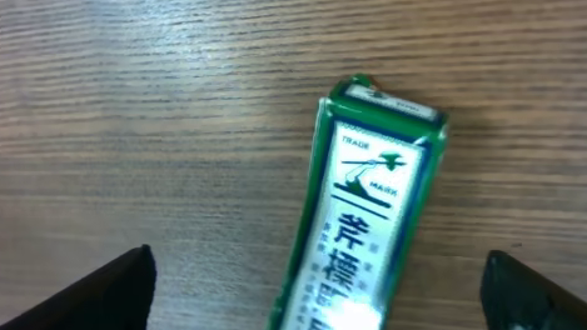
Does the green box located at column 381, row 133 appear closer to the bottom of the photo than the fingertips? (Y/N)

N.

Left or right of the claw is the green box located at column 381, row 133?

Confirmed: right.

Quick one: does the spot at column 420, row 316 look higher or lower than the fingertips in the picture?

The spot at column 420, row 316 is lower in the picture.

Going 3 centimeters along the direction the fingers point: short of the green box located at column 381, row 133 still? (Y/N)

N

